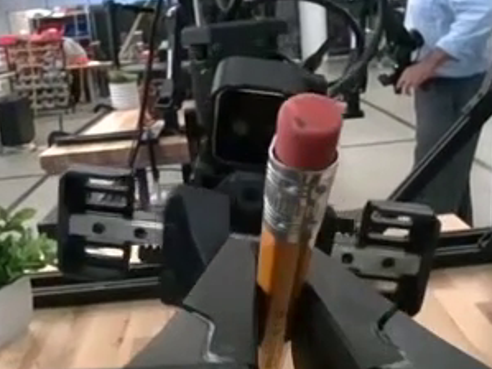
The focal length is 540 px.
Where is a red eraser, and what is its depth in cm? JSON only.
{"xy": [310, 112], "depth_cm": 7.2}
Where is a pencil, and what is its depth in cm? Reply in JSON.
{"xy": [303, 155], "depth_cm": 7.3}
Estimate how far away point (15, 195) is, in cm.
365.3
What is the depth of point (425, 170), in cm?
64.4
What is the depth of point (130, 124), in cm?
196.6
